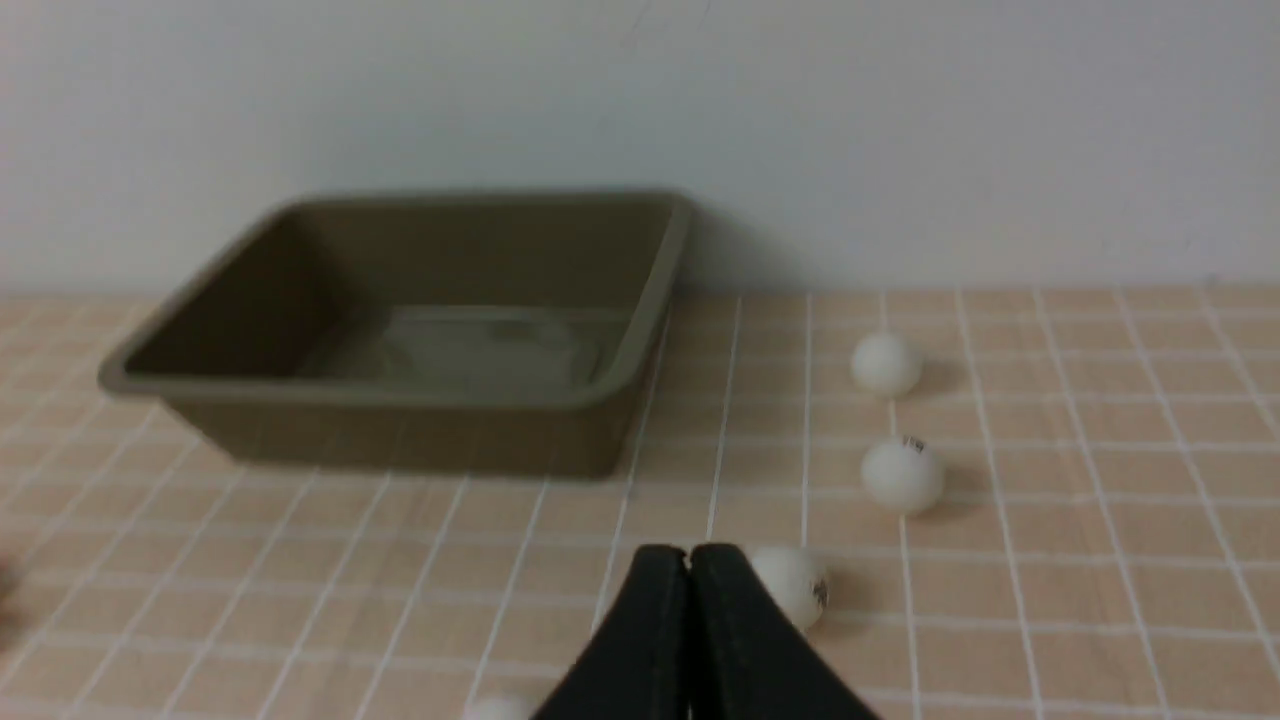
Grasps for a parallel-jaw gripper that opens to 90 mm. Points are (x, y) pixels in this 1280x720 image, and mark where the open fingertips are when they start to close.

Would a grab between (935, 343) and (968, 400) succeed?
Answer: No

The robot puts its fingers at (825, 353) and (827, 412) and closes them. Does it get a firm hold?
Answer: No

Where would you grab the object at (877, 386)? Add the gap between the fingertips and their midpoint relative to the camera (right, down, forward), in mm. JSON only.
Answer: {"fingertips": [[836, 385], [932, 369]], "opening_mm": 56, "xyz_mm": [130, 1, 525]}

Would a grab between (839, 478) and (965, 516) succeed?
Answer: Yes

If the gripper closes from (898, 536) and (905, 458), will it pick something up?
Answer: Yes

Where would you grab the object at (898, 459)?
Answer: [[837, 470], [968, 524]]

